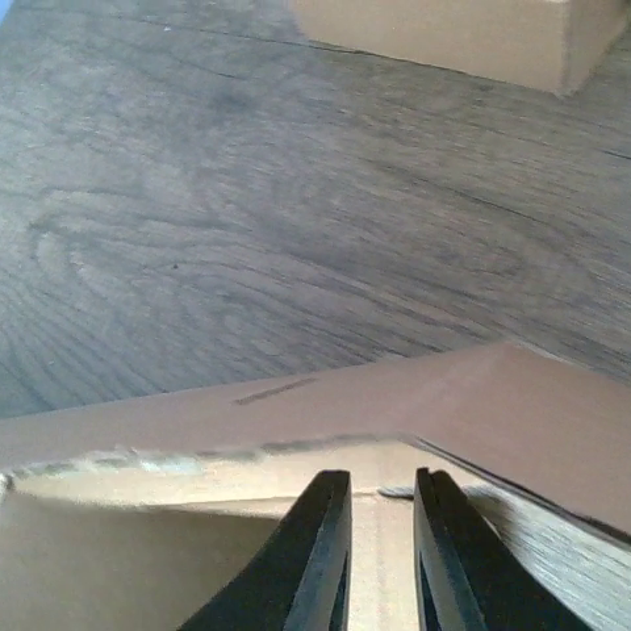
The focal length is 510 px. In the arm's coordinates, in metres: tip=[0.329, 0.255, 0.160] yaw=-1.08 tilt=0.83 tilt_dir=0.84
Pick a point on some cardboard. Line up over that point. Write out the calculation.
Cardboard: at (543, 45)
Where the gripper would land: (497, 494)
Error right in the image ≈ 0.042 m
Error up in the image ≈ 0.197 m
Image right, in the arm's axes = (cos(yaw), sin(yaw)) = (cos(-1.08), sin(-1.08)) = (0.471, -0.882)
Image up, in the arm's axes = (-sin(yaw), cos(yaw)) = (0.882, 0.471)
Move = error right × image right + error up × image up = 0.042 × (0.471, -0.882) + 0.197 × (0.882, 0.471) = (0.194, 0.056) m
Goal = tip + move = (0.329, 0.255) + (0.194, 0.056) = (0.523, 0.311) m
Distance to move = √(0.194² + 0.056²) = 0.202 m
Lined up before moving (within 0.02 m)? 0.202 ≥ 0.02, so no
